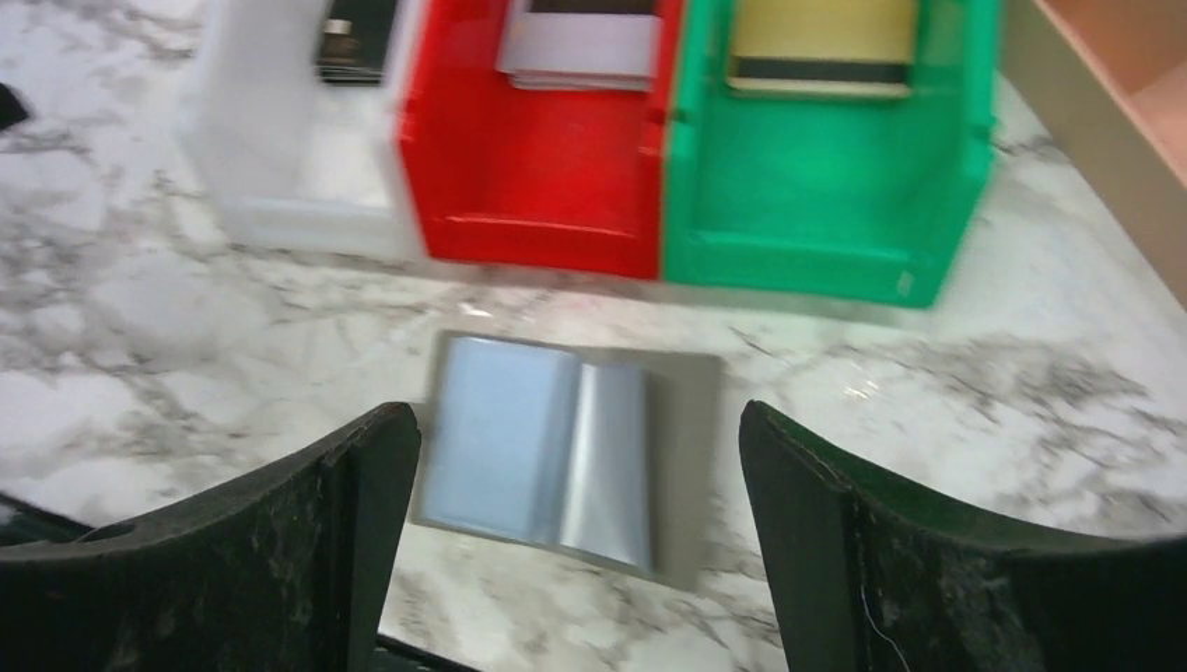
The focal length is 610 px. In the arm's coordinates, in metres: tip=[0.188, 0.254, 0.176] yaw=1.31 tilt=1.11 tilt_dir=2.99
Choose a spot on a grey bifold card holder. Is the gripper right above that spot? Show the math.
Grey bifold card holder: pixel (566, 469)
Going straight down, the gripper lands at: (655, 447)
Gap right in the picture ≈ -0.044 m
Gap up in the picture ≈ -0.011 m
Picture right, in the arm's axes = (cos(yaw), sin(yaw)) = (cos(1.31), sin(1.31)) = (0.258, 0.966)
Picture up, in the arm's axes = (-sin(yaw), cos(yaw)) = (-0.966, 0.258)
Move = gap right * picture right + gap up * picture up = -0.044 * (0.258, 0.966) + (-0.011) * (-0.966, 0.258) = (-0.001, -0.045) m
Goal = tip + move = (0.188, 0.254) + (-0.001, -0.045) = (0.187, 0.209) m
Distance to move = sqrt((-0.001)^2 + (-0.045)^2) = 0.045 m
Lined up (within 0.02 m)? 0.045 >= 0.02, so no
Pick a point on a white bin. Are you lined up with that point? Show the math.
White bin: pixel (286, 136)
Going straight down, the gripper lands at: (655, 447)
Gap right in the picture ≈ -0.210 m
Gap up in the picture ≈ 0.181 m
Picture right, in the arm's axes = (cos(yaw), sin(yaw)) = (cos(1.31), sin(1.31)) = (0.258, 0.966)
Picture up, in the arm's axes = (-sin(yaw), cos(yaw)) = (-0.966, 0.258)
Move = gap right * picture right + gap up * picture up = -0.210 * (0.258, 0.966) + 0.181 * (-0.966, 0.258) = (-0.229, -0.156) m
Goal = tip + move = (0.188, 0.254) + (-0.229, -0.156) = (-0.041, 0.098) m
Distance to move = sqrt((-0.229)^2 + (-0.156)^2) = 0.277 m
Lined up (within 0.02 m)? 0.277 >= 0.02, so no
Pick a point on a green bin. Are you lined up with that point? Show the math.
Green bin: pixel (822, 189)
Going straight down, the gripper lands at: (655, 447)
Gap right in the picture ≈ 0.088 m
Gap up in the picture ≈ 0.126 m
Picture right, in the arm's axes = (cos(yaw), sin(yaw)) = (cos(1.31), sin(1.31)) = (0.258, 0.966)
Picture up, in the arm's axes = (-sin(yaw), cos(yaw)) = (-0.966, 0.258)
Move = gap right * picture right + gap up * picture up = 0.088 * (0.258, 0.966) + 0.126 * (-0.966, 0.258) = (-0.099, 0.118) m
Goal = tip + move = (0.188, 0.254) + (-0.099, 0.118) = (0.089, 0.372) m
Distance to move = sqrt((-0.099)^2 + 0.118^2) = 0.154 m
Lined up (within 0.02 m)? 0.154 >= 0.02, so no
